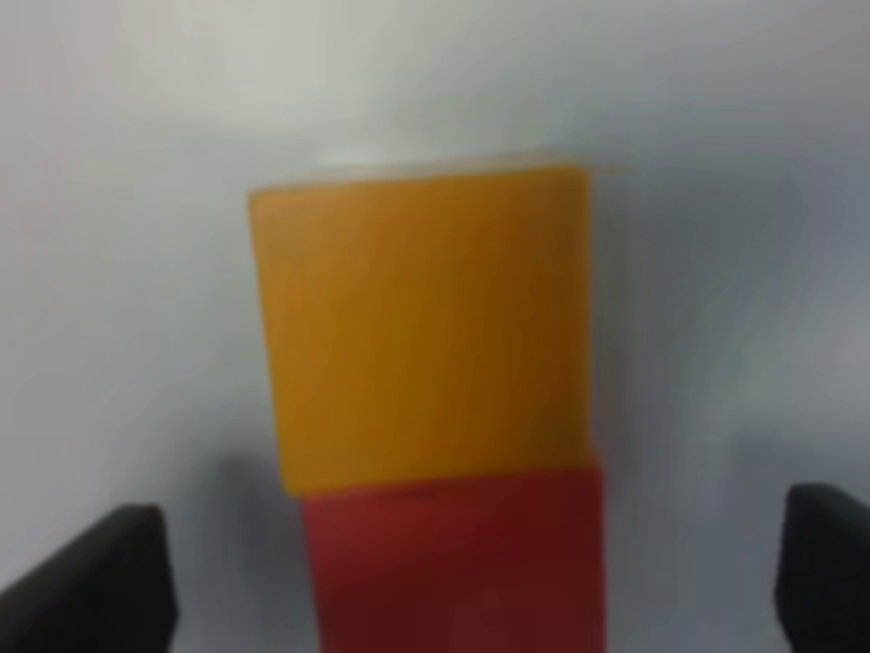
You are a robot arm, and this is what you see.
What does the orange cube at (428, 327) measure across? -> 0.041 meters
What is the true 3D distance from the orange cube at (428, 327) to the white bench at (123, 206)? -> 0.061 meters
Tell me the distance from the viewpoint to the orange cube at (428, 327). -> 0.105 meters
What's the camera depth reading for the red cube at (457, 558)? -> 0.116 meters
